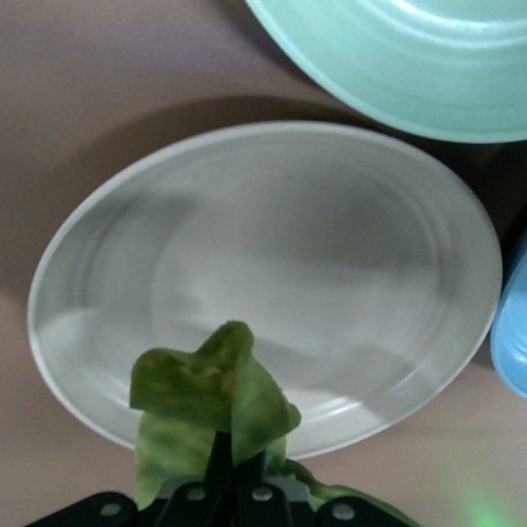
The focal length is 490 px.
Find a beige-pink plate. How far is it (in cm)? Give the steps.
Location: (282, 255)
Opposite edges: (35, 272), (496, 303)
Size in pixels = √((496 - 35)² + (303 - 272)²) = 462 px
Real size ≈ 18.6 cm
Depth = focal length × real size / size in pixels = 490 × 18.6 / 462 = 19.7 cm
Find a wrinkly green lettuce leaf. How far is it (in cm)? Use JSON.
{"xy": [202, 383], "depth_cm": 14.0}
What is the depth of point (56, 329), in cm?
19.3
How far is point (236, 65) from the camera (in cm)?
15.6
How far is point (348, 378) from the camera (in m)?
0.259
